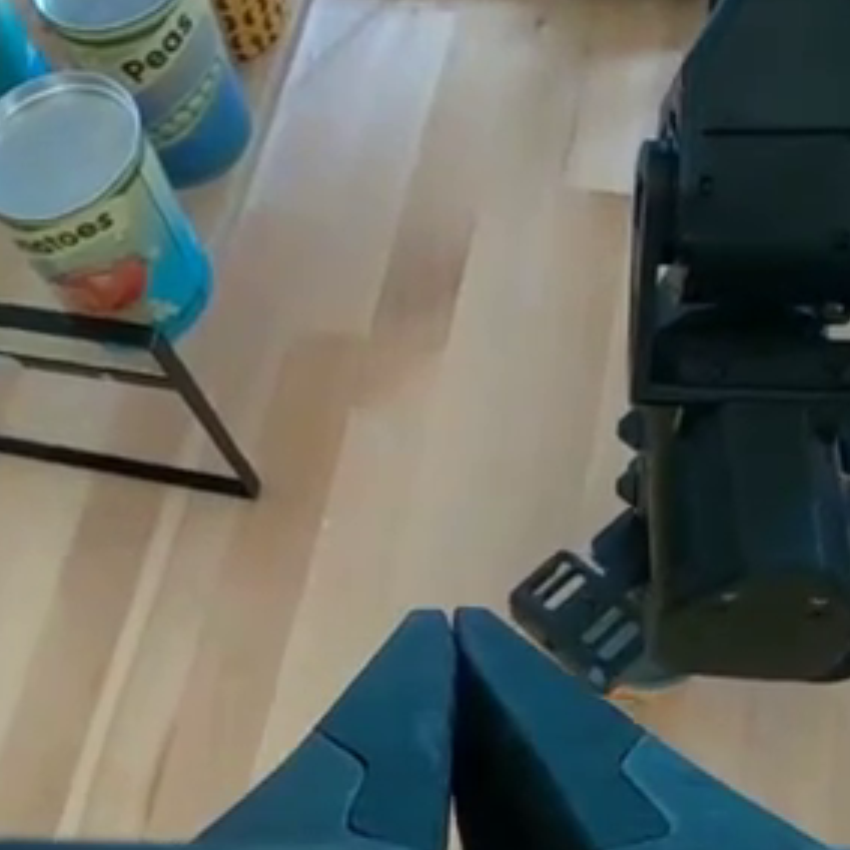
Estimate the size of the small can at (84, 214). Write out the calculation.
Real span ≈ 9.7 cm
Edges: (24, 85), (134, 319)
Apparent span = √((134 − 24)² + (319 − 85)²) = 259 px
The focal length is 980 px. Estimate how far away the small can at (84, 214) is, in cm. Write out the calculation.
Depth = focal length × real span / apparent span = 980 × 9.7 / 259 = 36.7 cm
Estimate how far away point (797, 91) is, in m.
0.252
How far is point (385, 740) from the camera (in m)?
0.072
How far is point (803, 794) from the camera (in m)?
0.461
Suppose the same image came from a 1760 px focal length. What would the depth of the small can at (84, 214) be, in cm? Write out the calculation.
Depth = focal length × real span / apparent span = 1760 × 9.7 / 259 = 65.9 cm
